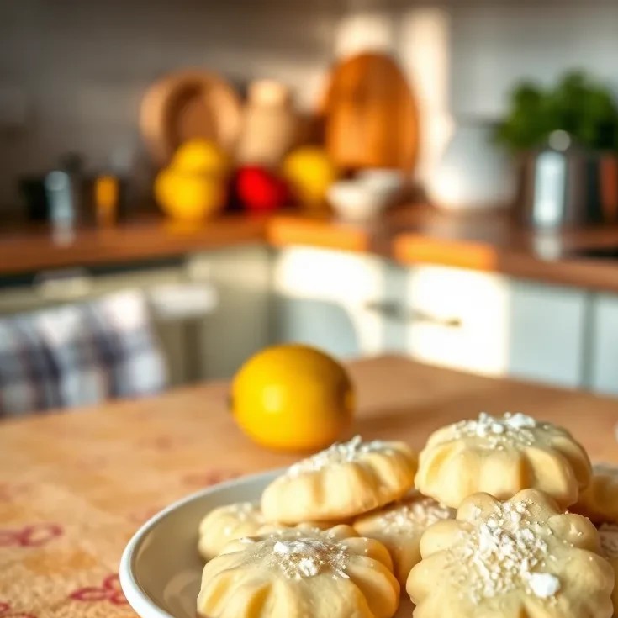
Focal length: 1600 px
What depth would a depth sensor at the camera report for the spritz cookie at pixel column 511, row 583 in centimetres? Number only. 53.9
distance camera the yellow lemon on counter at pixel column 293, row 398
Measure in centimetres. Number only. 69.4
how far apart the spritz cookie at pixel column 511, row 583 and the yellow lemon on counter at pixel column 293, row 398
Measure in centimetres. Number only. 19.0
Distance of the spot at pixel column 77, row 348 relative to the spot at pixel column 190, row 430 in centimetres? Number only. 23.3
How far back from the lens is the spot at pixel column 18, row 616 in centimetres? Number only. 58.4
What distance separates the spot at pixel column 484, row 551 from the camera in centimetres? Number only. 54.5
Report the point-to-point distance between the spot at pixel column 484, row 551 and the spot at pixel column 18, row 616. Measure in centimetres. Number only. 17.5
